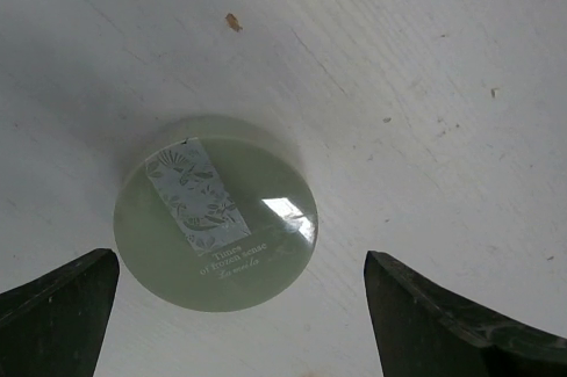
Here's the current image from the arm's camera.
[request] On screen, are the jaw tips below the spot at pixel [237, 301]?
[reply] No.
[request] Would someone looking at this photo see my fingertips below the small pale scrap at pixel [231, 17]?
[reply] Yes.
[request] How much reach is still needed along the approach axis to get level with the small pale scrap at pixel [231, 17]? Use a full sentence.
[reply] Along the tool axis, the small pale scrap at pixel [231, 17] sits beyond the tool tip by 7.4 centimetres.
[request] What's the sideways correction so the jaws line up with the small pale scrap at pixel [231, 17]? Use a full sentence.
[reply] Centering the tool tip on the small pale scrap at pixel [231, 17] calls for a sideways translation of 0.4 centimetres to the left.
